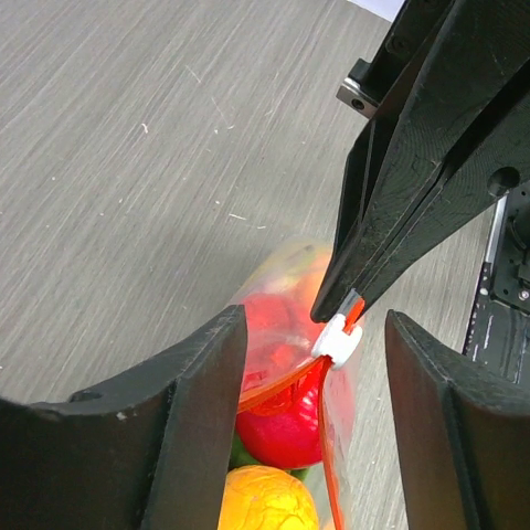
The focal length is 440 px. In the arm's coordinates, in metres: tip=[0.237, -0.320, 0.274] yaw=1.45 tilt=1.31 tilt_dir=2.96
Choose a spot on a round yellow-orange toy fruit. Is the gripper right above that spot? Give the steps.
Round yellow-orange toy fruit: pixel (265, 499)
Spot straight below the gripper: (254, 404)
Gap right in the picture ~ -0.001 m
Gap up in the picture ~ -0.064 m
Picture right, in the arm's axes = (cos(yaw), sin(yaw)) = (cos(1.45), sin(1.45)) = (0.121, 0.993)
Picture up, in the arm's axes = (-sin(yaw), cos(yaw)) = (-0.993, 0.121)
Move = gap right * picture right + gap up * picture up = -0.001 * (0.121, 0.993) + (-0.064) * (-0.993, 0.121) = (0.063, -0.009) m
Target = tip + move = (0.237, -0.320) + (0.063, -0.009) = (0.300, -0.329) m
Length of the move = sqrt(0.063**2 + (-0.009)**2) = 0.064 m
Lined up (within 0.02 m)? 0.064 >= 0.02, so no
